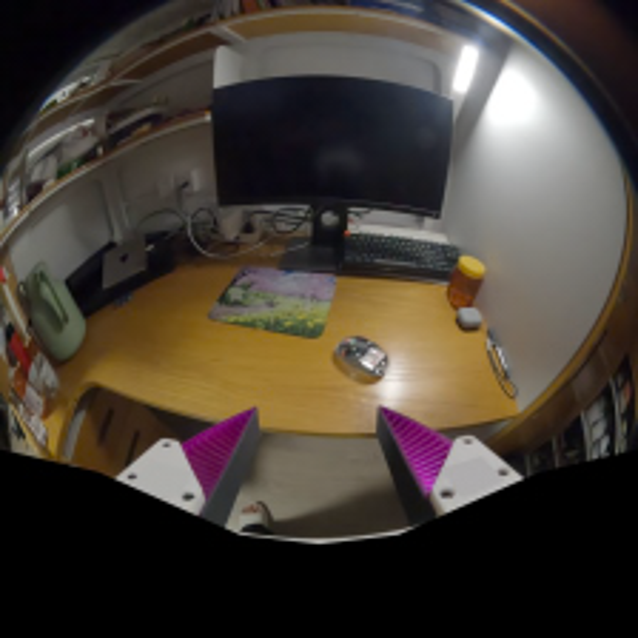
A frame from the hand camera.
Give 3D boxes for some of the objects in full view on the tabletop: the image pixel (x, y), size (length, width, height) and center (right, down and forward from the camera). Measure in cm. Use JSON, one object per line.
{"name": "silver computer mouse", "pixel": [360, 357], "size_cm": [9.6, 6.5, 3.2], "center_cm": [7.6, 7.1, 43.8]}

